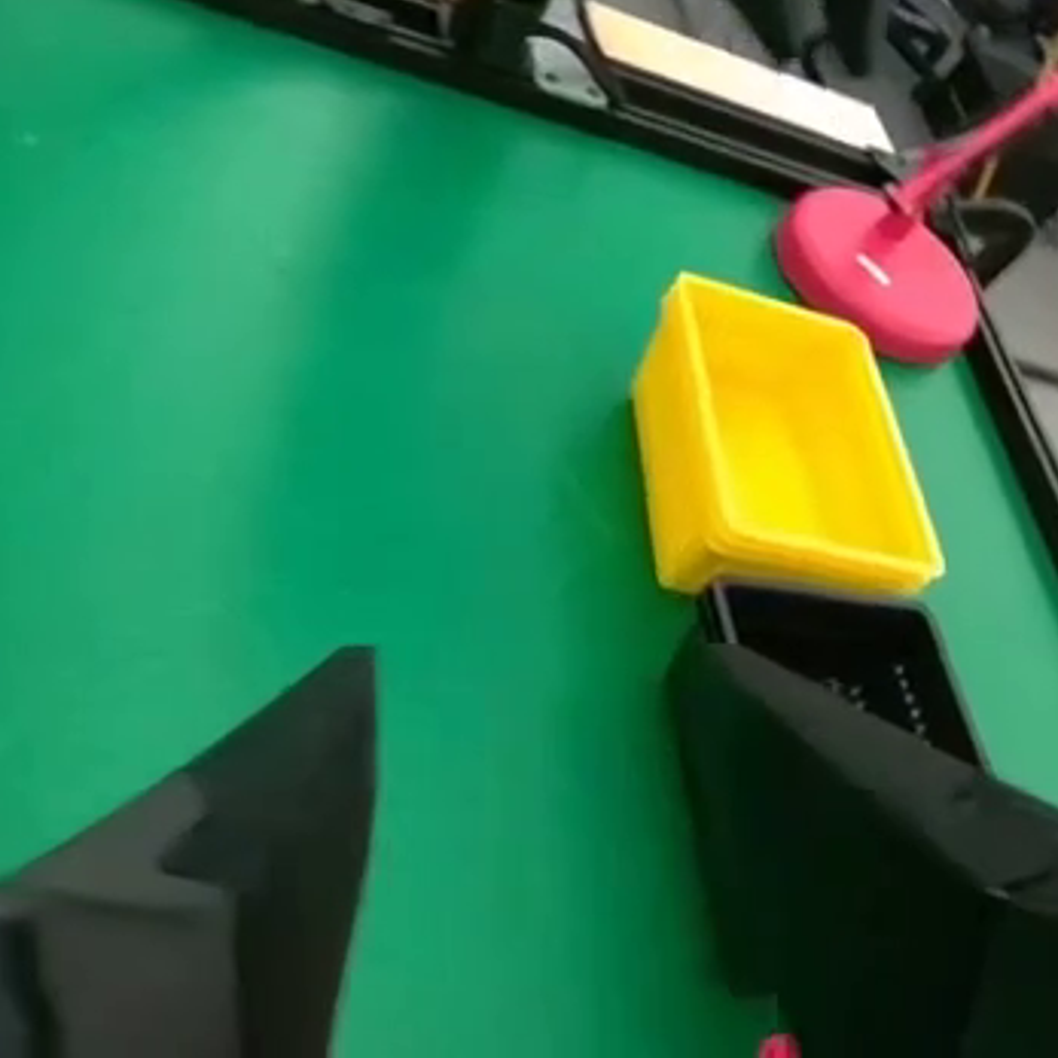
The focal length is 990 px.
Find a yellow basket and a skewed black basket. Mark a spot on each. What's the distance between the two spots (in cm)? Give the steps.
Yellow basket: at (785, 498), depth ≈ 49.2 cm
Skewed black basket: at (858, 644), depth ≈ 42.4 cm
Gap in the image plane ≈ 6.5 cm
Depth gap = 49.2 - 42.4 = 6.8 cm
Distance = sqrt(gap in the image plane^2 + depth gap^2) = sqrt(6.5^2 + 6.8^2) = 9.4 cm
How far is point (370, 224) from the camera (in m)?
0.520
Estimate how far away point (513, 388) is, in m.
0.490
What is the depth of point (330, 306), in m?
0.477
